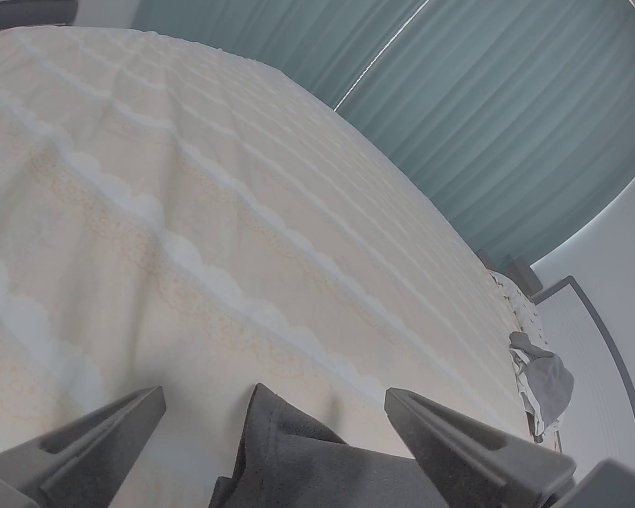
Report the depth value at the surface at x=102, y=141.
A) 48.8 cm
B) 18.5 cm
C) 11.4 cm
D) 30.0 cm
C) 11.4 cm
Report the depth value at the surface at x=323, y=159.
A) 24.4 cm
B) 36.5 cm
B) 36.5 cm
Report the depth value at the surface at x=221, y=380.
A) 8.8 cm
B) 4.9 cm
A) 8.8 cm
Report the depth value at the surface at x=170, y=443.
A) 6.0 cm
B) 9.8 cm
A) 6.0 cm
Report the depth value at the surface at x=81, y=347.
A) 9.5 cm
B) 5.6 cm
B) 5.6 cm
Report the depth value at the surface at x=253, y=384.
A) 9.6 cm
B) 2.7 cm
C) 1.4 cm
D) 5.1 cm
A) 9.6 cm
Quick check: how far is the surface at x=170, y=443 from the surface at x=323, y=159?
A) 68.8 cm
B) 11.3 cm
C) 20.7 cm
D) 37.7 cm
D) 37.7 cm
